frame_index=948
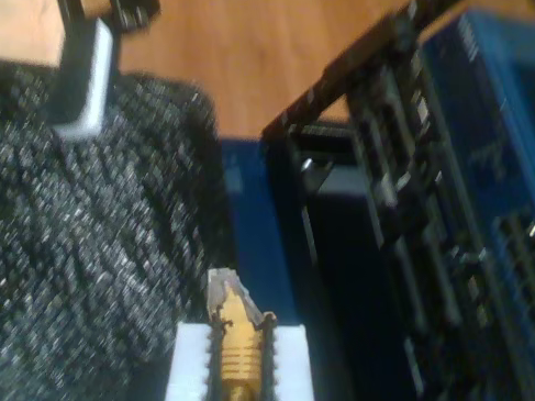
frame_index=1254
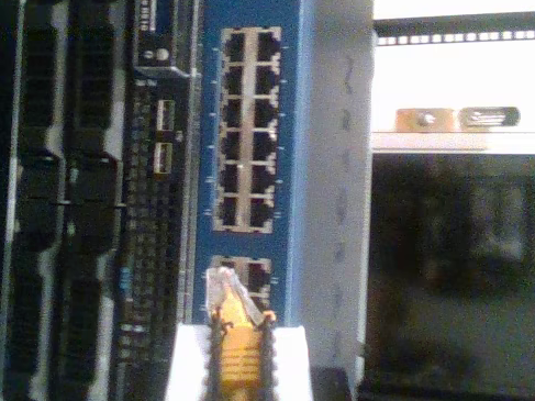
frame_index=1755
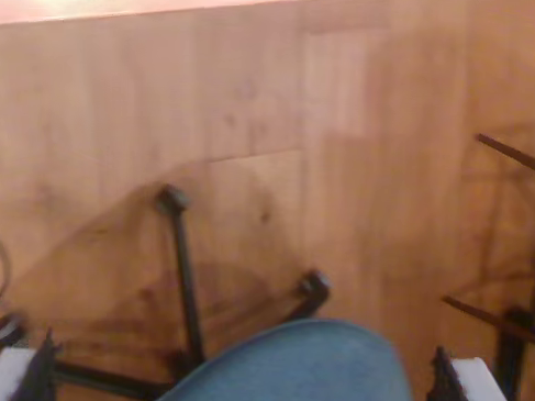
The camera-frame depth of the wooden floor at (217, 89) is 68.4 centimetres.
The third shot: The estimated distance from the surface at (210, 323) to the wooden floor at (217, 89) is 33.2 centimetres.
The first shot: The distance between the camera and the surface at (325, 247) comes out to 61.3 centimetres.
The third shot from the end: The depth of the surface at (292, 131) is 63.5 centimetres.
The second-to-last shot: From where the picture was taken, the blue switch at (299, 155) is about 29.0 centimetres away.
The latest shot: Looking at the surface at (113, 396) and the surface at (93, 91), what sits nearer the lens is the surface at (93, 91).
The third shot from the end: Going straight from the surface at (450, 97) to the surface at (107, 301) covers 27.8 centimetres.
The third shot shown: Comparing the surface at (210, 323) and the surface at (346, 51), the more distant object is the surface at (210, 323).
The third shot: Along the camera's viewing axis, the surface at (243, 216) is 82.5 centimetres out.
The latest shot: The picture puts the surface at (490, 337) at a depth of 106.3 centimetres.
